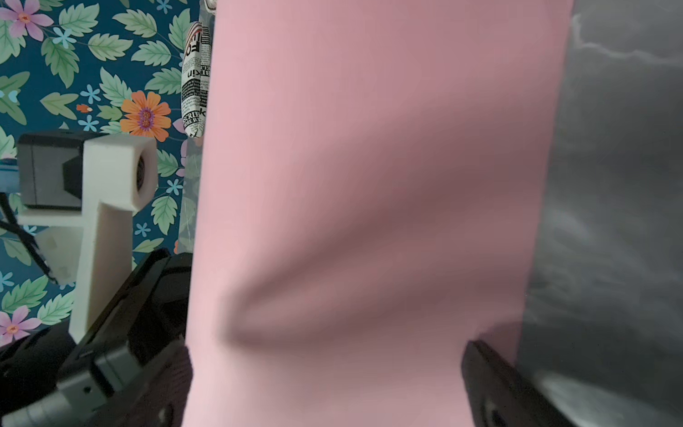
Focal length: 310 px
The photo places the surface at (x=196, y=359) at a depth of 0.111m.
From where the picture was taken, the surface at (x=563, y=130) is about 0.088m away.
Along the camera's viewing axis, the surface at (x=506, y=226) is 0.096m out.
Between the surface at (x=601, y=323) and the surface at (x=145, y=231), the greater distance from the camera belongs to the surface at (x=145, y=231).
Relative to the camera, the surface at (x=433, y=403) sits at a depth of 0.105m.
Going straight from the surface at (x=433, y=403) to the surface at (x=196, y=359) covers 0.081m.
